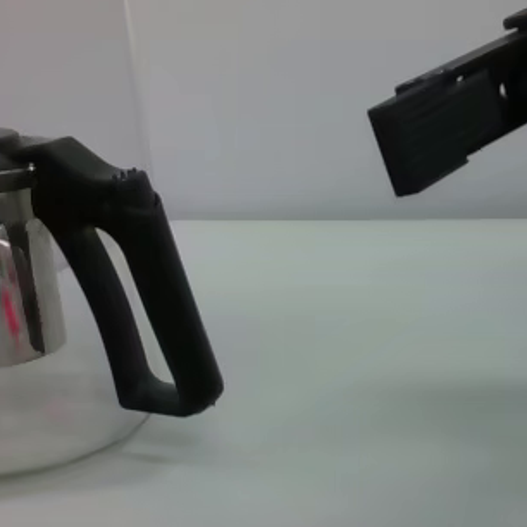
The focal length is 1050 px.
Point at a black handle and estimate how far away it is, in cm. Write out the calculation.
Position in the image: (83, 195)
Edge pixels: (67, 139), (190, 414)
Size in pixels = sqrt((190 - 67)^2 + (414 - 139)^2) = 301 px
True size ≈ 11.0 cm
Distance from the camera = focal length * true size / size in pixels = 1050 * 11.0 / 301 = 38.4 cm
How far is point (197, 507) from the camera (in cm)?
37.4
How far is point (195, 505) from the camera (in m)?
0.38
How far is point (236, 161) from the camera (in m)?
0.80
